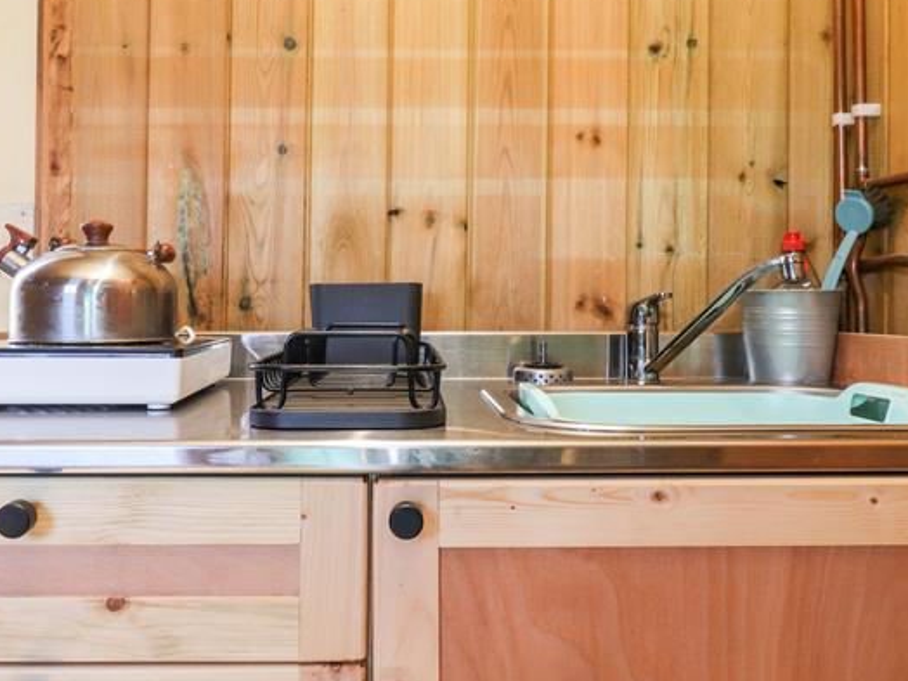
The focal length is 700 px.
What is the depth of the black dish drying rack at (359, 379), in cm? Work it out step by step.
Edge pixels: (253, 379), (443, 379)
True size ≈ 25.2 cm
Apparent size = 443 - 253 = 190 px
Distance = focal length · true size / apparent size = 700 · 25.2 / 190 = 92.8 cm
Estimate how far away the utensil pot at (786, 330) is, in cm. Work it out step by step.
Edge pixels: (742, 335), (838, 335)
True size ≈ 16.2 cm
Apparent size = 838 - 742 = 96 px
Distance = focal length · true size / apparent size = 700 · 16.2 / 96 = 118.1 cm
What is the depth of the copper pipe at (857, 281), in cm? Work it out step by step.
Edge pixels: (856, 243), (864, 333)
True size ≈ 16.7 cm
Apparent size = √((864 - 856)² + (333 - 243)²) = 90 px
Distance = focal length · true size / apparent size = 700 · 16.7 / 90 = 129.9 cm
